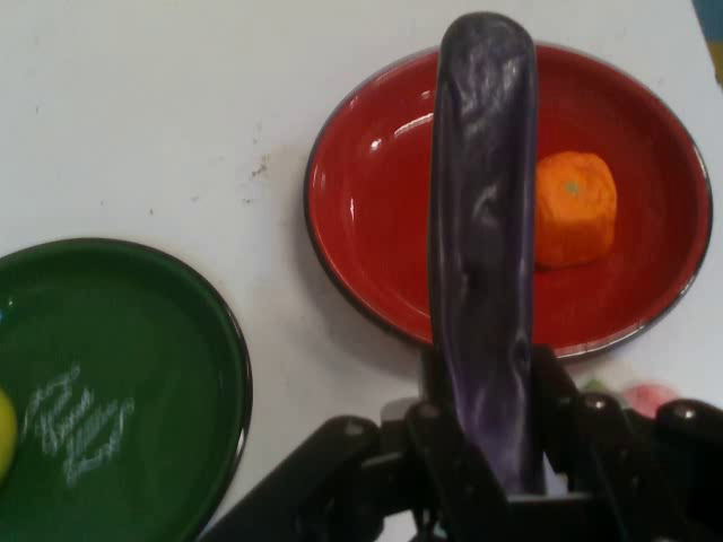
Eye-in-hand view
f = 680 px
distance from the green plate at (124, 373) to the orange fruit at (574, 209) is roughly 10.8 in
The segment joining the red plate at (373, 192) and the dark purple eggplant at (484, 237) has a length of 10.8 in.
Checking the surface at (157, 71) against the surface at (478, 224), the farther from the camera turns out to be the surface at (157, 71).
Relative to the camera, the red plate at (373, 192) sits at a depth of 17.8 in.
